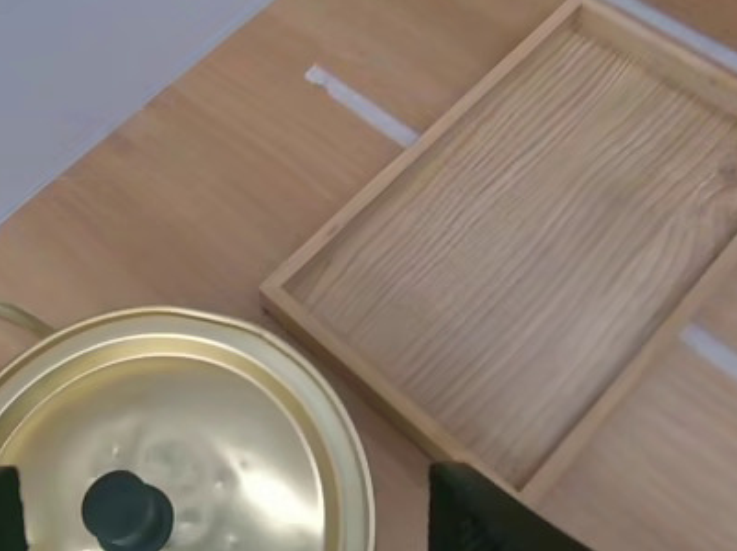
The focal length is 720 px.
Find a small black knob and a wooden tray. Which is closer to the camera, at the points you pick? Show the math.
Small black knob: at (127, 513), depth ~ 23.2 cm
Wooden tray: at (506, 278), depth ~ 35.6 cm
Depths: 23.2 < 35.6
Closer: small black knob
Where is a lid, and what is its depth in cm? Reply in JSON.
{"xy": [188, 458], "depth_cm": 26.4}
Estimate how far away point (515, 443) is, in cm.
32.4
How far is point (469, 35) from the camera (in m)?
0.429
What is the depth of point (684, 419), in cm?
33.0
